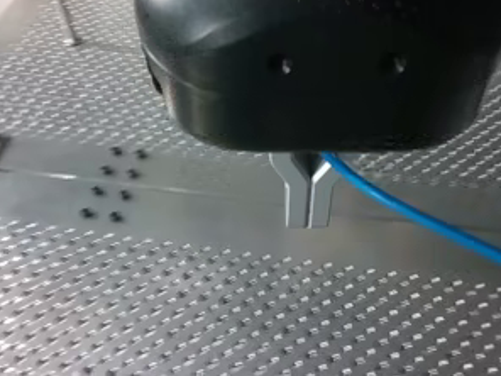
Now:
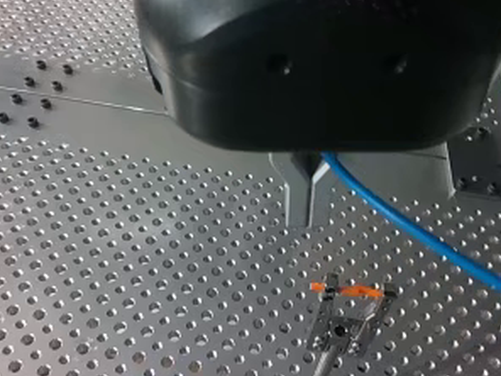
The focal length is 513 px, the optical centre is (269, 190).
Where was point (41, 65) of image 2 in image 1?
[116, 151]
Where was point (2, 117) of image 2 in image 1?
[87, 213]
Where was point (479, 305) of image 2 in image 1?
out of view
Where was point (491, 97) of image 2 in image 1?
out of view
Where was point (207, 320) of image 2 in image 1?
out of view
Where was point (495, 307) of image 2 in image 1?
out of view
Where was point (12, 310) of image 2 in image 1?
out of view
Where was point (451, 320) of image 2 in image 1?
out of view
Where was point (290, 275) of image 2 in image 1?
out of view
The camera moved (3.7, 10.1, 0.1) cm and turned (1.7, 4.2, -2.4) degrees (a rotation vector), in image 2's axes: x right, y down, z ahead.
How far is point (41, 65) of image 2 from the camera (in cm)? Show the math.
Match in image 1: (116, 151)
Lens distortion: small
Without the rotation = (116, 151) rotated by (-1.7, -4.2, 2.4) degrees = (76, 158)
Disparity in y = 158 - 65 = 93 px
Pixels from centre = 158 - 190 = -32 px
Depth = (focal length * move down - pixels from centre * move ahead) / disparity = (513 * 10.1 - (-32) * 0.1) / 93 = (5181.3 - (-3.2)) / 93 = 5184.5 / 93 = 55.7 cm
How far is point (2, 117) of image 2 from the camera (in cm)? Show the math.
Match in image 1: (87, 213)
Lens distortion: small
Without the rotation = (87, 213) rotated by (-1.7, -4.2, 2.4) degrees = (42, 220)
Disparity in y = 220 - 117 = 103 px
Pixels from centre = 220 - 190 = 30 px
Depth = (focal length * move down - pixels from centre * move ahead) / disparity = (513 * 10.1 - 30 * 0.1) / 103 = (5181.3 - 3) / 103 = 5178.3 / 103 = 50.3 cm
